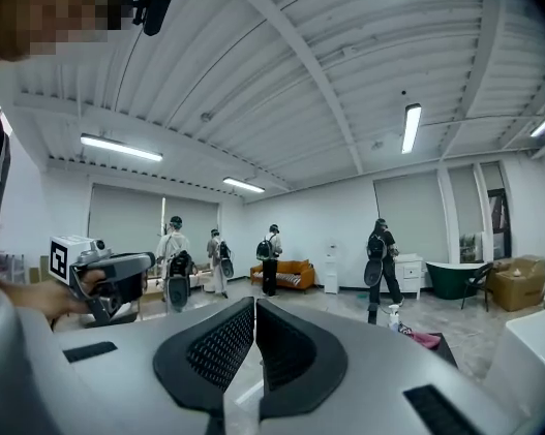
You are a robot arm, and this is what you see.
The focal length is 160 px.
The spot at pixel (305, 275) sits 3.7 m from the camera.
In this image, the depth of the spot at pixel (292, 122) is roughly 2.0 m.
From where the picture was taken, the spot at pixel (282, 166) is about 3.4 m away.
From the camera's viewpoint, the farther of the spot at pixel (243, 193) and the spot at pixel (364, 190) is the spot at pixel (243, 193).
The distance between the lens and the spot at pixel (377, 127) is 2.1 m.
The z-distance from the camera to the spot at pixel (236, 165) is 2.8 m.
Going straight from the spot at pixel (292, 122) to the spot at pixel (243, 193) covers 3.4 m.
